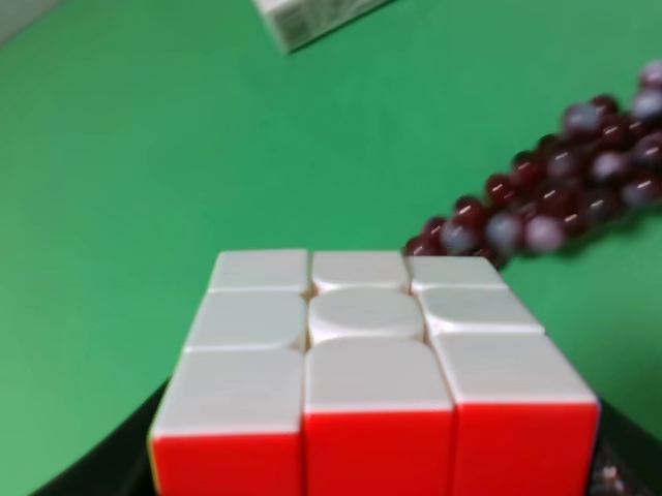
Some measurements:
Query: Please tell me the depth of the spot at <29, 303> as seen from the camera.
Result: 0.383 m
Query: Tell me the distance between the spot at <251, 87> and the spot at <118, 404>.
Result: 0.208 m
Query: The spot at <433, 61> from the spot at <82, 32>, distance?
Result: 0.248 m
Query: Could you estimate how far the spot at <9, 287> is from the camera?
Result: 0.389 m
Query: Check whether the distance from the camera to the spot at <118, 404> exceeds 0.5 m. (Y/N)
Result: N
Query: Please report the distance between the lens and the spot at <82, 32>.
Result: 0.444 m
